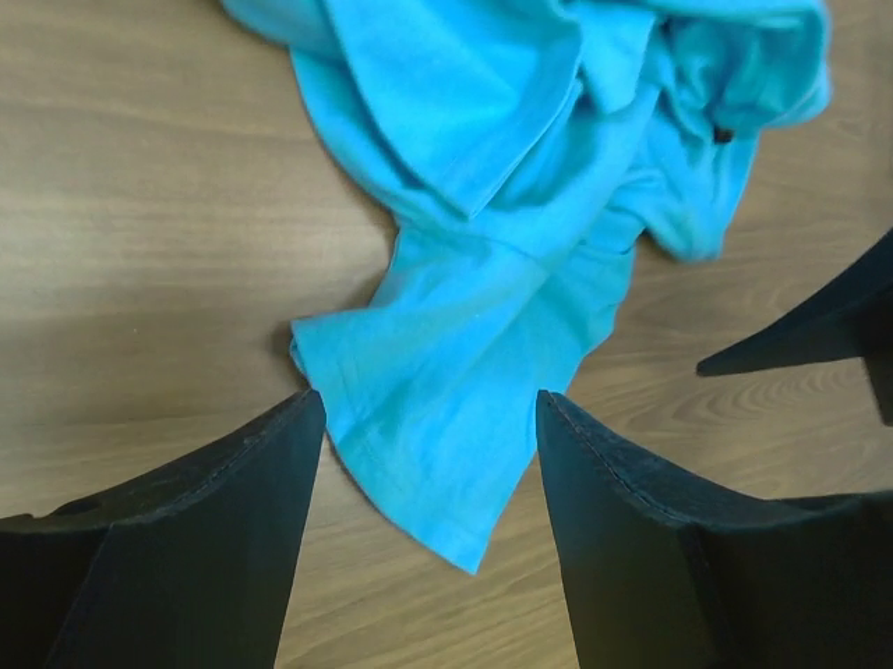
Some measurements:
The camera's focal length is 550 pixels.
Is the cloth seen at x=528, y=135 leftward or rightward of the gripper?
=> right
What's the approach-axis offset to the cloth from the fingertips (inches)? Digits only.
=> 5.2
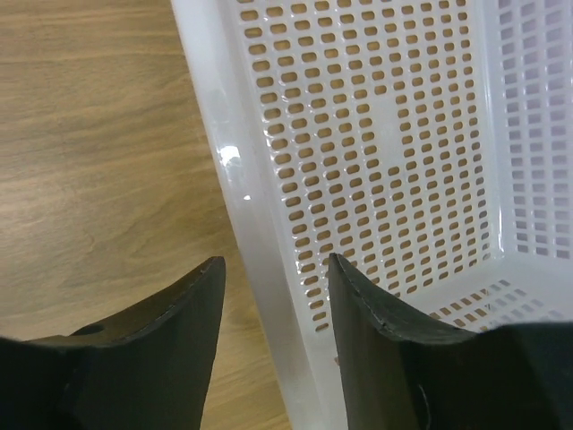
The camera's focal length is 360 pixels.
Is the white basket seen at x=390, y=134 leftward or rightward of the gripper?
=> right
What's the approach-axis offset to the white basket from the fingertips (inches)? Digits only.
=> 5.0
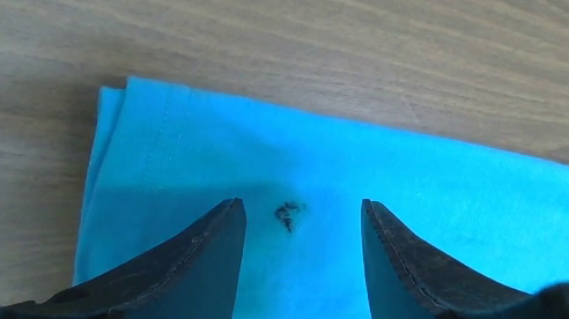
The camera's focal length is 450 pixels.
Is the cloth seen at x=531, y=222 leftward or rightward of the gripper?
=> right
What's the approach-axis offset to the cloth from the fingertips (inches)? Digits only.
=> 1.5
